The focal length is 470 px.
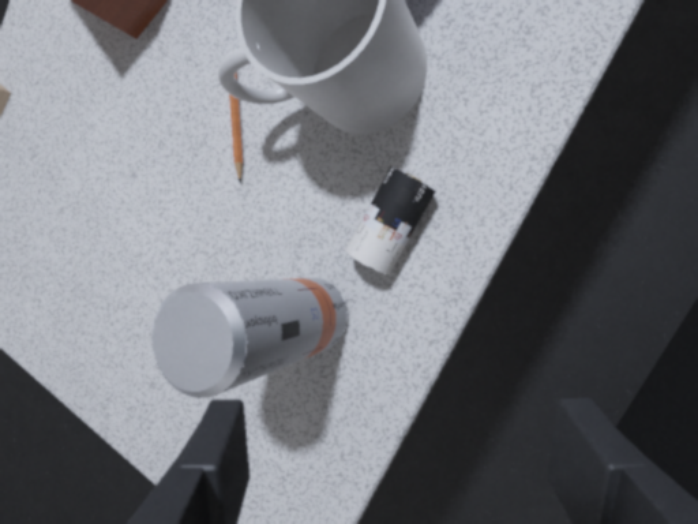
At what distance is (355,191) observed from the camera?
12.93 inches

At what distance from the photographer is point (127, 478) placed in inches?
50.41

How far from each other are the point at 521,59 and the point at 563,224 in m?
0.69

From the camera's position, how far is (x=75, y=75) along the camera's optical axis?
42.6 cm

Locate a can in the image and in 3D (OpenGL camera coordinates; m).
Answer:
(243, 330), at (-0.047, -0.030, -0.207)

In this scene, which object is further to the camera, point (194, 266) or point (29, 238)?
point (29, 238)

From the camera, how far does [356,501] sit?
0.33m

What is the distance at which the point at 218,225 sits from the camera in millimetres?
369

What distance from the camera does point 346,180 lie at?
0.33m

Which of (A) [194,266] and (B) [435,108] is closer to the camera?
(B) [435,108]

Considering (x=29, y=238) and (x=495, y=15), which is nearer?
(x=495, y=15)

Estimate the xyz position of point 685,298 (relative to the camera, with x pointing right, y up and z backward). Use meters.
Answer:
(0.595, -0.064, -0.830)

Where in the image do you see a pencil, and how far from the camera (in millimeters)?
(236,134), 356 millimeters

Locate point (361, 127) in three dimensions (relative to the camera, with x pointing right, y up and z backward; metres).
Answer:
(0.009, 0.089, -0.311)

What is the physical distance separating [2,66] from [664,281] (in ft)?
3.32

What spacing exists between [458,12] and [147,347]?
34.6 centimetres

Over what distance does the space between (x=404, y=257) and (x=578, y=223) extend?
705mm

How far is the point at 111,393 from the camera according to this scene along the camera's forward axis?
407mm

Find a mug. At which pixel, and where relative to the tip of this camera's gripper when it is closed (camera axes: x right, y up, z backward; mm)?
[321, 45], offset (-30, 190, -233)

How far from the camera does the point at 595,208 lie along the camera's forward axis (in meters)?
0.88

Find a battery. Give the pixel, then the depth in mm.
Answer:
[390, 220], 286 mm
